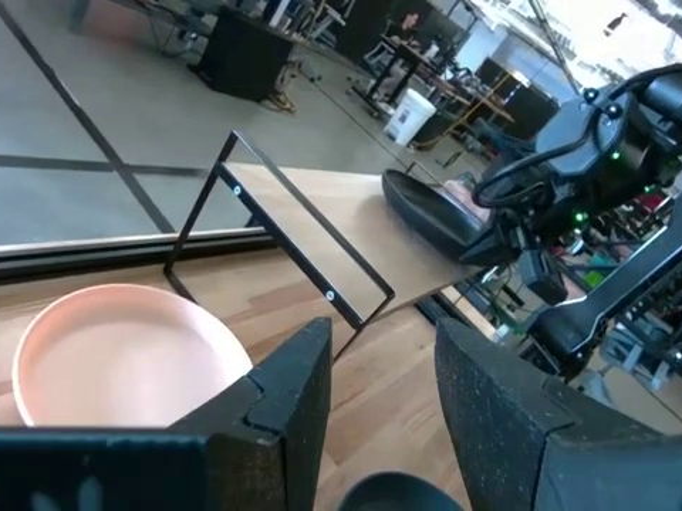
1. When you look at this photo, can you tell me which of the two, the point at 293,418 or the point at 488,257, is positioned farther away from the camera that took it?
point at 488,257
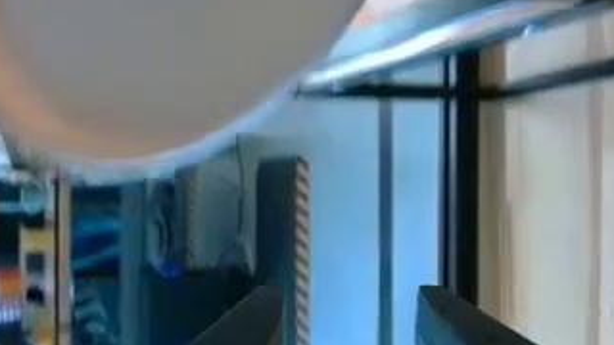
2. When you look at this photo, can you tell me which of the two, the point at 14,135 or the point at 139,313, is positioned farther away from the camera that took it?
point at 139,313
